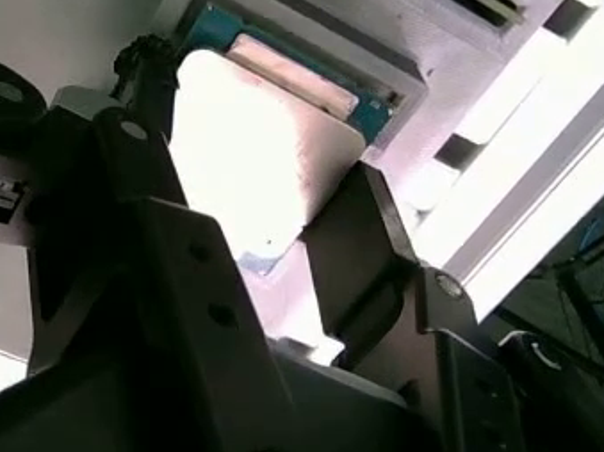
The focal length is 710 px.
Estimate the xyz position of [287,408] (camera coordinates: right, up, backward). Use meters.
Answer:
(-0.002, -0.019, -0.075)

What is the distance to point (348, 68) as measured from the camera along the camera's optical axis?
0.148 metres

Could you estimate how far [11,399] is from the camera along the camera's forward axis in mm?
68

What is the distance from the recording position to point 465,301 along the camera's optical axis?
0.127 m

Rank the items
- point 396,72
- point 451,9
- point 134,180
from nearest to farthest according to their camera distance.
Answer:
point 134,180, point 451,9, point 396,72

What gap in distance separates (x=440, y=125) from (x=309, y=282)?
2.25 inches

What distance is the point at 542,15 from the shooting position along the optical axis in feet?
0.514

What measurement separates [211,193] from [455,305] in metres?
0.057

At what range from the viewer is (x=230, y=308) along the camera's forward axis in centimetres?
8.4

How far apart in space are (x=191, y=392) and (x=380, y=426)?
3.1cm

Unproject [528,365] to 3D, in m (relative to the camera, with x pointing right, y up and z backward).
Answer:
(0.035, -0.022, -0.117)

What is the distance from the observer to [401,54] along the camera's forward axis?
15.8 centimetres

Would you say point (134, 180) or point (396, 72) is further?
point (396, 72)

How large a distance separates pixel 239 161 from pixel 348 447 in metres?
0.077

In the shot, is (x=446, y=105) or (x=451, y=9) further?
(x=446, y=105)

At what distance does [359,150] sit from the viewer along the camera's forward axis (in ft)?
0.496

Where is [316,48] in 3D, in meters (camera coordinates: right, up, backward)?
(0.003, 0.037, -0.145)

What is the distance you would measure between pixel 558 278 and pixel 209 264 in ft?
3.741

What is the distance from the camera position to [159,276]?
0.268 feet

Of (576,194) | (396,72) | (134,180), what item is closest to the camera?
(134,180)

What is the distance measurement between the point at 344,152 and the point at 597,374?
92.5 centimetres

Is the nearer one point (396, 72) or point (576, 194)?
point (396, 72)

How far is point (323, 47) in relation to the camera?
0.145m
